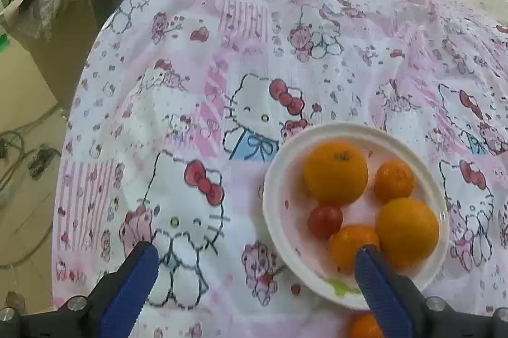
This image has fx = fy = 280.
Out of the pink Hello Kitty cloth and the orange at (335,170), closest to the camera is the orange.
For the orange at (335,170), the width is six centimetres.
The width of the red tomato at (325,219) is three centimetres.
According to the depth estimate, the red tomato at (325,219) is twenty-four centimetres from the camera.
